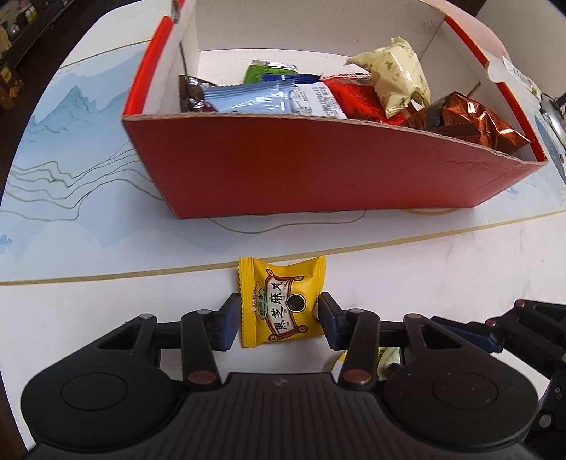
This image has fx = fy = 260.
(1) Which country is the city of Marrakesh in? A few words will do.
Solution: Morocco, in North Africa
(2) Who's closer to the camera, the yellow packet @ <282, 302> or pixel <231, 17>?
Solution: the yellow packet @ <282, 302>
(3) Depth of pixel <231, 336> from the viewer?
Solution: 4.4 inches
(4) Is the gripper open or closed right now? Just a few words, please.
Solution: Open, around a small packet
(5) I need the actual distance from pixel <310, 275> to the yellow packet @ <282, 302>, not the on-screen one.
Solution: 0.8 inches
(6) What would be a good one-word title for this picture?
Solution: Reaching
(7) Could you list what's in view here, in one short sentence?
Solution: A red box of wrapped items, a small yellow packet, a black gripper and a patterned tabletop are in view.
